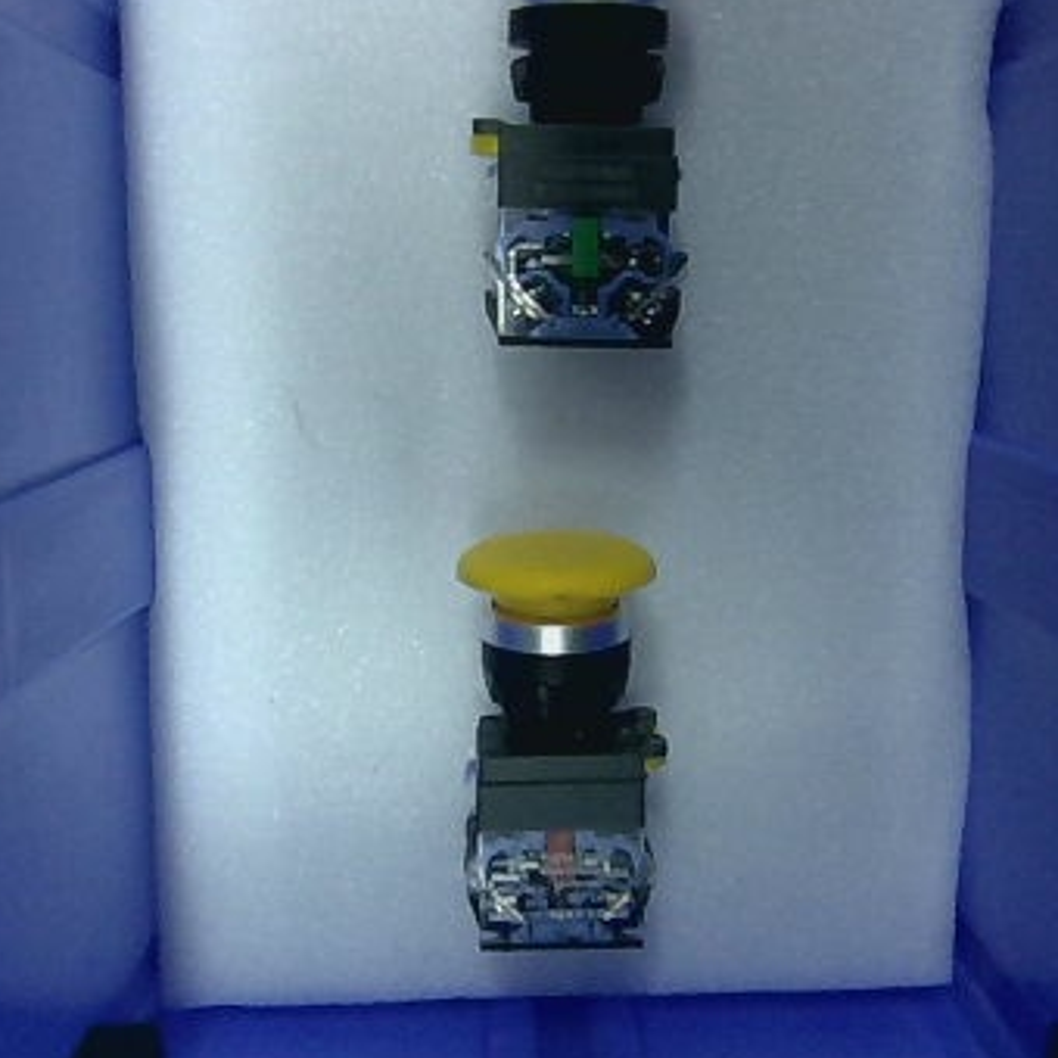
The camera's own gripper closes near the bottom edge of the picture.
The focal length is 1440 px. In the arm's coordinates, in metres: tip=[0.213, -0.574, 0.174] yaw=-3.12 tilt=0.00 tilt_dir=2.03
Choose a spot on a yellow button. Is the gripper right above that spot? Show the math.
Yellow button: at (549, 574)
Spot straight below the gripper: (573, 749)
Gap right in the image ~ -0.004 m
Gap up in the image ~ 0.034 m
Image right, in the arm's axes = (cos(yaw), sin(yaw)) = (cos(-3.12), sin(-3.12)) = (-1.000, -0.022)
Image up, in the arm's axes = (-sin(yaw), cos(yaw)) = (0.022, -1.000)
Move = gap right * image right + gap up * image up = -0.004 * (-1.000, -0.022) + 0.034 * (0.022, -1.000) = (0.005, -0.034) m
Goal = tip + move = (0.213, -0.574) + (0.005, -0.034) = (0.218, -0.608) m
Length of the move = sqrt(0.005**2 + (-0.034)**2) = 0.034 m
Lined up (within 0.02 m)? 0.034 >= 0.02, so no
